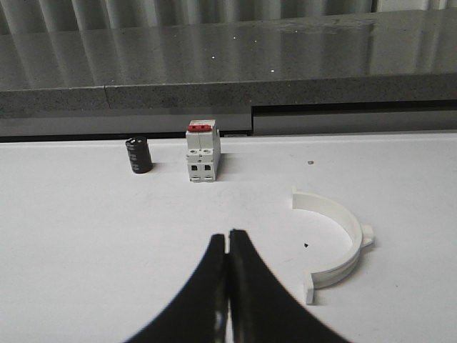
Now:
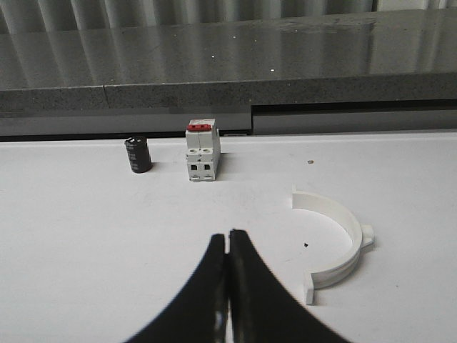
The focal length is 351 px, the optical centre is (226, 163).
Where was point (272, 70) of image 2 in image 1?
[272, 71]
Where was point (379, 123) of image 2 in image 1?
[379, 123]
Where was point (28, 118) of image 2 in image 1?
[29, 118]
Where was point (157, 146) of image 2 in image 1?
[157, 147]
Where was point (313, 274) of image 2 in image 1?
[313, 274]
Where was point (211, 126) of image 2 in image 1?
[212, 126]
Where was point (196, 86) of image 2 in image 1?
[196, 87]
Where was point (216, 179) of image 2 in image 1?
[217, 179]
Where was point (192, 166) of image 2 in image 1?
[192, 167]
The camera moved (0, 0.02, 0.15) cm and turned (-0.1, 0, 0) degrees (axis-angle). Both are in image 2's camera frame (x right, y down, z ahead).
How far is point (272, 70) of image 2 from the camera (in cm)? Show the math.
Match in image 1: (272, 71)
Lens distortion: small
With the camera's turn undone = (272, 71) rotated by (0.1, 0, 0) degrees = (272, 70)
Shift in x = 272 - 272 = 0 px, too small to triangulate
Depth by eye ~ 55.8 cm
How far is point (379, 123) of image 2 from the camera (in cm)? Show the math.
Match in image 1: (379, 123)
Lens distortion: small
With the camera's turn undone = (379, 123) rotated by (0.1, 0, 0) degrees = (379, 122)
Shift in y = 122 - 123 = -1 px, too small to triangulate
Depth by eye ~ 55.3 cm
